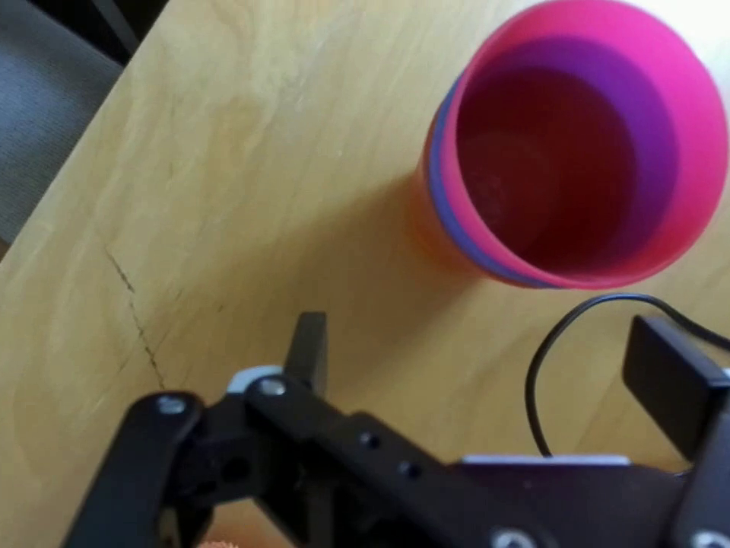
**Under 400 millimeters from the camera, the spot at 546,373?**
Yes.

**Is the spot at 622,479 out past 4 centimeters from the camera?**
Yes.

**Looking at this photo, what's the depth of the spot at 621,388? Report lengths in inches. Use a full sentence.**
The spot at 621,388 appears at a camera distance of 10.5 inches.

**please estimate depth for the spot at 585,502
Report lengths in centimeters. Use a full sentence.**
From where the picture was taken, the spot at 585,502 is about 8.7 centimeters away.

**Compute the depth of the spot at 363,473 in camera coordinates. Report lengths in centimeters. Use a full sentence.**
The spot at 363,473 is at a depth of 8.4 centimeters.

